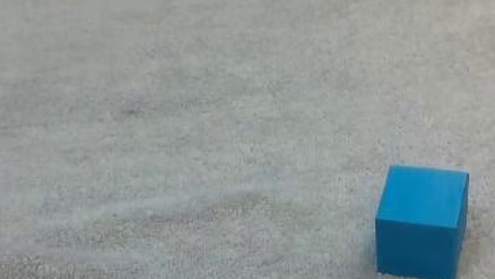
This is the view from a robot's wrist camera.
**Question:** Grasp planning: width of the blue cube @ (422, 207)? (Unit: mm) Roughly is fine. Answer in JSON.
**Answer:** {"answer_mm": 40}

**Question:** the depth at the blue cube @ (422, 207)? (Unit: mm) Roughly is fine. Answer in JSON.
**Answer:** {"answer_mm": 397}

